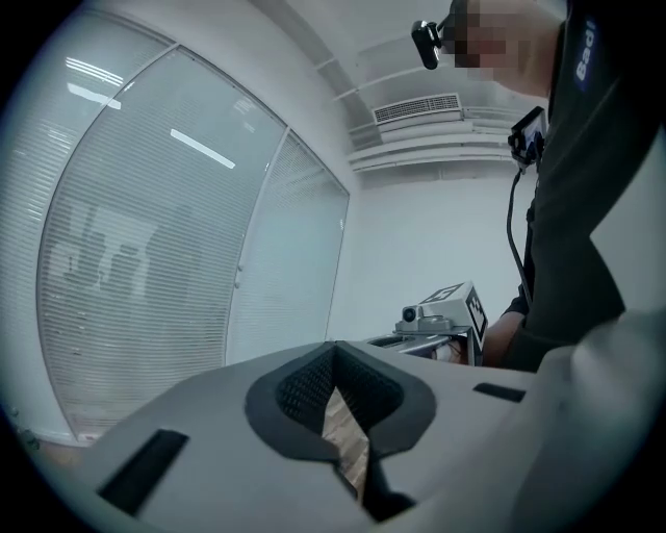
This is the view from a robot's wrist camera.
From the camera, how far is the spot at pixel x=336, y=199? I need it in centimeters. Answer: 193.1
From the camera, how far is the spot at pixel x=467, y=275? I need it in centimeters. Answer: 146.6
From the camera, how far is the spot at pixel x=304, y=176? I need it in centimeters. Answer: 145.1
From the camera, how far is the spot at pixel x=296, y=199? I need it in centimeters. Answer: 138.7
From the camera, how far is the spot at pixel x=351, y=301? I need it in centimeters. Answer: 199.8
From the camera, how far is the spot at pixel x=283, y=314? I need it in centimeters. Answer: 135.5
